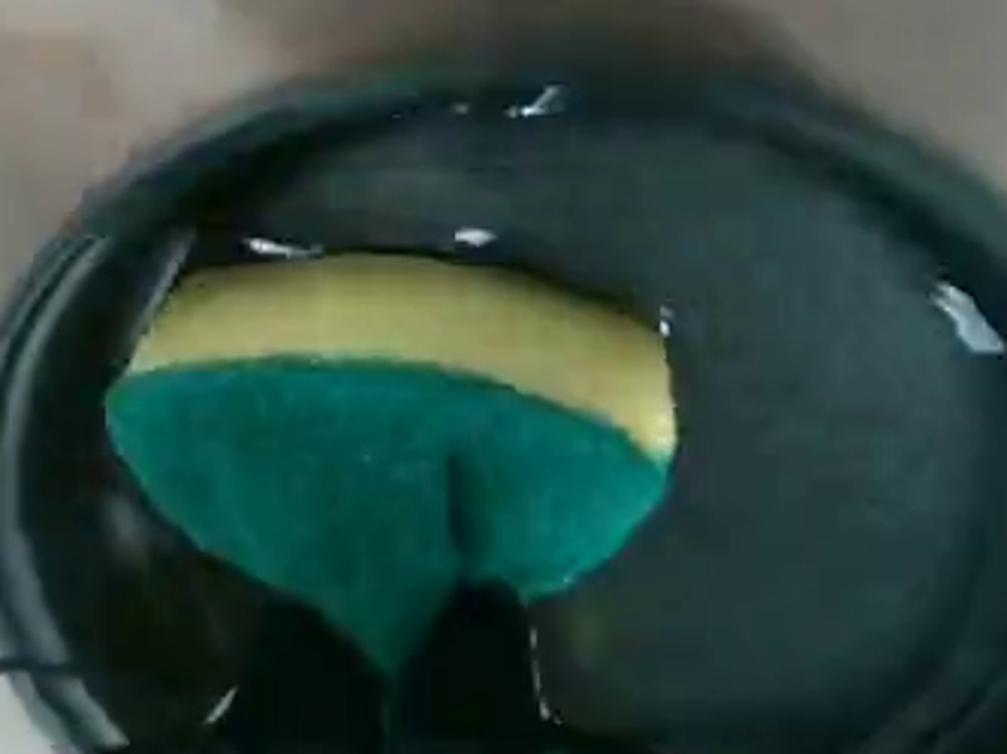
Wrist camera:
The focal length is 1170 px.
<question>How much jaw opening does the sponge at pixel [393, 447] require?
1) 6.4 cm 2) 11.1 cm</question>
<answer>1)</answer>
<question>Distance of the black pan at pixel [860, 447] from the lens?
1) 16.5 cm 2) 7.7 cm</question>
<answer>1)</answer>
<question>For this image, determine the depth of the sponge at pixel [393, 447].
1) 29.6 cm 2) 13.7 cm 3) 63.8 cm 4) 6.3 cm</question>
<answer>2)</answer>
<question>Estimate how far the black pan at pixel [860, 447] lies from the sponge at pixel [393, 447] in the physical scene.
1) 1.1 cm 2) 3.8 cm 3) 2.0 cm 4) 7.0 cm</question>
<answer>4)</answer>
